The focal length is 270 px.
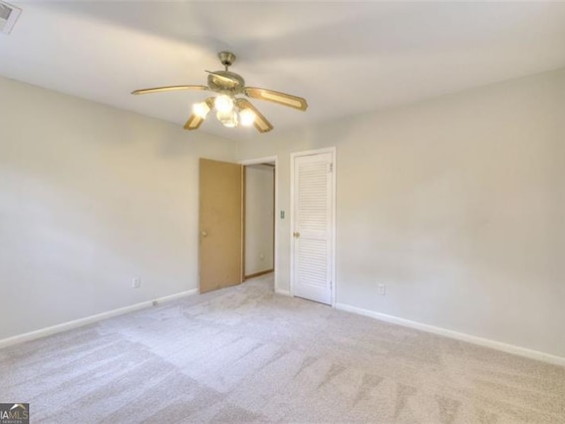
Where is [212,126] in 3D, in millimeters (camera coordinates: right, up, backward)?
(-986, 1214, -3894)

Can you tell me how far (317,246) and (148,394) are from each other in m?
2.44

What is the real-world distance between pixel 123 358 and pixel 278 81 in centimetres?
274

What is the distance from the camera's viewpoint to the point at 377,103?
2973 millimetres

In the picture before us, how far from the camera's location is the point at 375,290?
3174 millimetres

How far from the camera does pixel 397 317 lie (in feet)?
9.88

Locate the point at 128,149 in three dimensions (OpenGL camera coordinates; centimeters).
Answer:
(-186, 75, -332)

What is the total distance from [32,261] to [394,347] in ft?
11.5

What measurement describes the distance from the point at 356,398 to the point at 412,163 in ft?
7.40

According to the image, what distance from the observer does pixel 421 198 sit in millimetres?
2846

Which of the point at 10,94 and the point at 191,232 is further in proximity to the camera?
the point at 191,232

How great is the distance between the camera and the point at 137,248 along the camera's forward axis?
343 cm

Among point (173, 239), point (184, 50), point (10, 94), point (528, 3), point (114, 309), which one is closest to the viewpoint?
point (528, 3)

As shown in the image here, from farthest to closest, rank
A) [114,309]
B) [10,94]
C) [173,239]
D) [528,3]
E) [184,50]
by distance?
[173,239]
[114,309]
[10,94]
[184,50]
[528,3]

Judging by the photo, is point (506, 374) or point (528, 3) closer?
point (528, 3)

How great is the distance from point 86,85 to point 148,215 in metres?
1.56

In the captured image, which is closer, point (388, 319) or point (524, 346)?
point (524, 346)

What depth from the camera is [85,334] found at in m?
2.74

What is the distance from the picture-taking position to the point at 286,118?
3.51 m

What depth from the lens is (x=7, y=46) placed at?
6.70 ft

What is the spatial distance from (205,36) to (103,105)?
193cm

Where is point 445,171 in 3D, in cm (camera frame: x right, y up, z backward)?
(162, 41, -270)

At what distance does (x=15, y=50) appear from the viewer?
209cm
